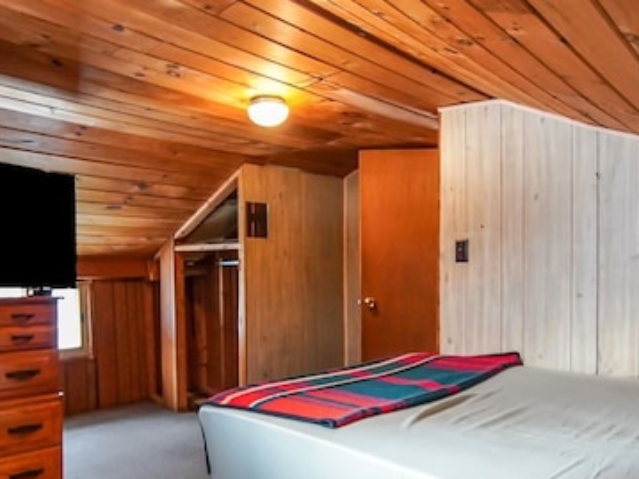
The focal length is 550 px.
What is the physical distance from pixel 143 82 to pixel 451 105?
1616 millimetres

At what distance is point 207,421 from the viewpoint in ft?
5.99

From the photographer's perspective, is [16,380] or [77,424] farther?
[77,424]

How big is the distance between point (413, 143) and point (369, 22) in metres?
1.95

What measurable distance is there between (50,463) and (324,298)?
260 cm

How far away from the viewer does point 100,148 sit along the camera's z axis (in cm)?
314

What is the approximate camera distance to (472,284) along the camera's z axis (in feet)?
9.87

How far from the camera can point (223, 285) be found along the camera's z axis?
4.85 meters

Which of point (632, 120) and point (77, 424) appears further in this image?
point (77, 424)

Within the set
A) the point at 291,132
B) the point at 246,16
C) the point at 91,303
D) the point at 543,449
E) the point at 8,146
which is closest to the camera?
the point at 543,449

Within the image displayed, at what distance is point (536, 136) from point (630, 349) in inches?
43.3

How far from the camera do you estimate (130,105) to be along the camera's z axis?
2.76 meters

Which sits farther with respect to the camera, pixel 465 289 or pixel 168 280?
pixel 168 280

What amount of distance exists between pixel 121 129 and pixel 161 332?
91.9 inches

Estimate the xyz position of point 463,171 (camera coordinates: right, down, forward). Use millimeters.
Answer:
(776, -355, 3078)

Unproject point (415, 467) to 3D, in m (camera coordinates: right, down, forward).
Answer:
(0.23, 0.54, 1.27)

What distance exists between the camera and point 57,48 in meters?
2.10

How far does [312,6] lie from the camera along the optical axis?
1786mm

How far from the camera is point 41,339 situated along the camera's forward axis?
8.53ft

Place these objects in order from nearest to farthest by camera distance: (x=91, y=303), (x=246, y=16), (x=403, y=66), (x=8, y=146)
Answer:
(x=246, y=16)
(x=403, y=66)
(x=8, y=146)
(x=91, y=303)

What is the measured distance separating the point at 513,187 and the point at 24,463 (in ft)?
9.07

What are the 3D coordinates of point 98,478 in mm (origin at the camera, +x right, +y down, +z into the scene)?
(-1290, 1391, 3005)

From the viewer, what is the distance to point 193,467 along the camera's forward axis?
318 centimetres
